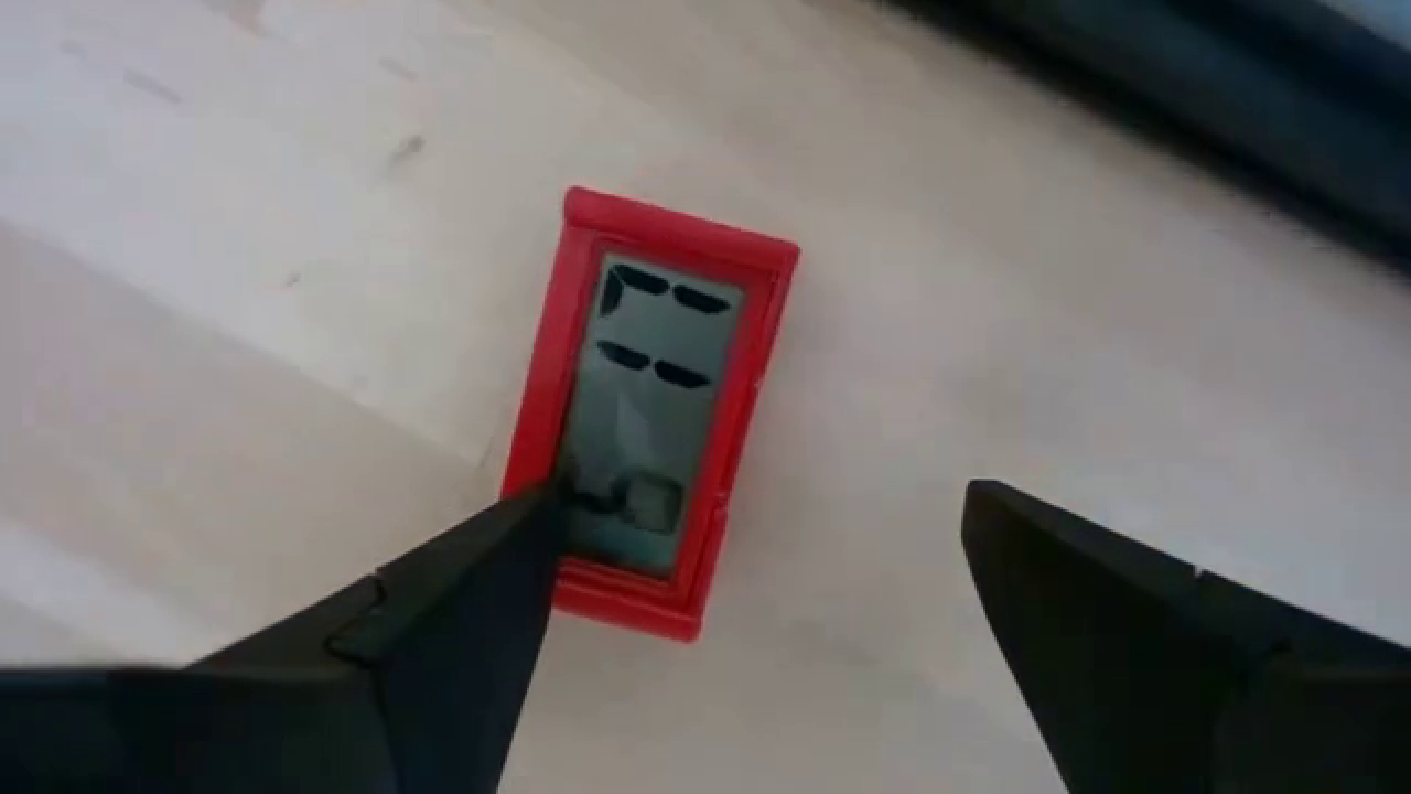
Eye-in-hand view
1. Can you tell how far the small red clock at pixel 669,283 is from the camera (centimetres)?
The estimated depth of the small red clock at pixel 669,283 from the camera is 10.3 centimetres.
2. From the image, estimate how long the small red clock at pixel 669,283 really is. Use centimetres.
Judging from the image, the small red clock at pixel 669,283 is about 5.9 centimetres long.
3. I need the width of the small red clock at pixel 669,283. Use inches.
The span of the small red clock at pixel 669,283 from edge to edge is 1.3 inches.
